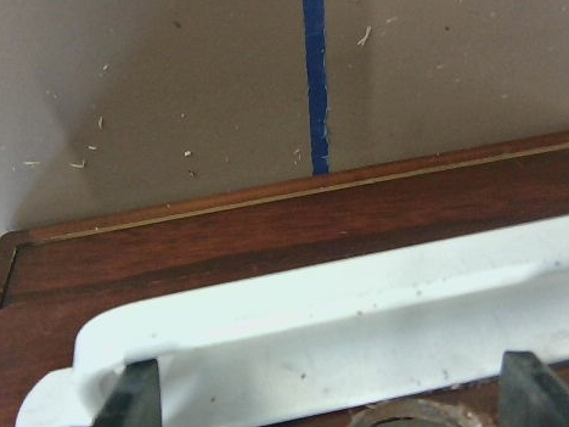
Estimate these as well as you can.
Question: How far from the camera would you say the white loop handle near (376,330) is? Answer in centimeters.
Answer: Roughly 17 cm

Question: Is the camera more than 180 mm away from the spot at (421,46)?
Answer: Yes

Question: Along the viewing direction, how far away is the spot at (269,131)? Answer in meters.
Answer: Roughly 0.30 m

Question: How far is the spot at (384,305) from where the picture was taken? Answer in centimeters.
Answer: Roughly 15 cm

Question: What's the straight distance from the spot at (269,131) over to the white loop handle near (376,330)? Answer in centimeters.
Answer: Roughly 16 cm

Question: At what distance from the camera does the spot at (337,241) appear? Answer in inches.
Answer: Roughly 11 in

